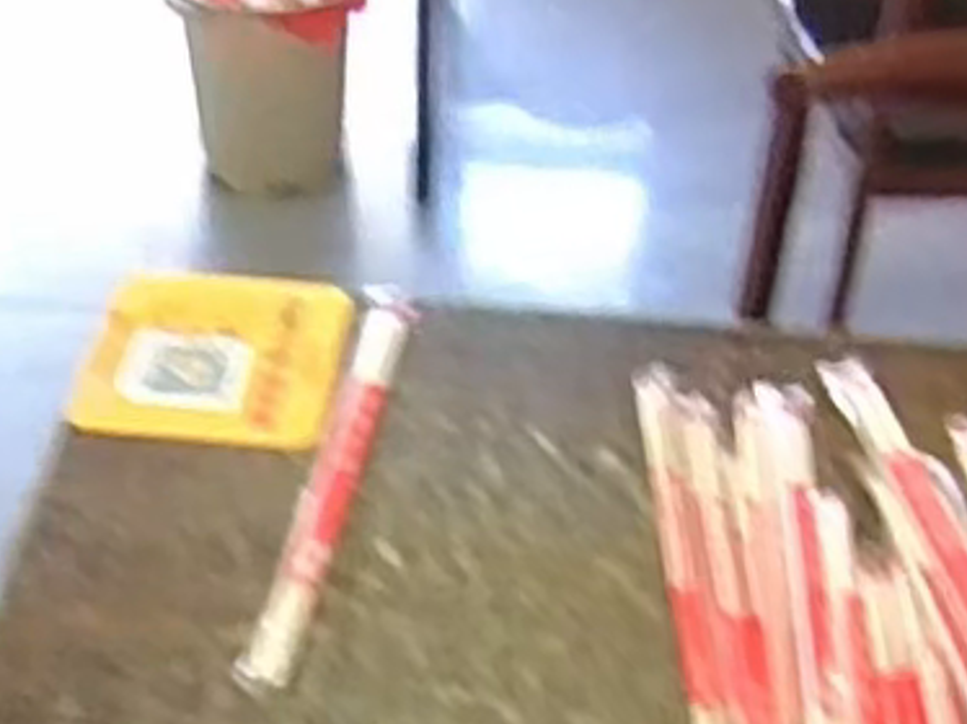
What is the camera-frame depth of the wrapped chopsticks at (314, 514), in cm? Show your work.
Edge pixels: (396, 295), (254, 690)
Actual size across the view ≈ 16.2 cm
Apparent size = √((396 − 254)² + (690 − 295)²) = 420 px
Focal length ≈ 1580 px
Distance = focal length × actual size / apparent size = 1580 × 16.2 / 420 = 60.9 cm
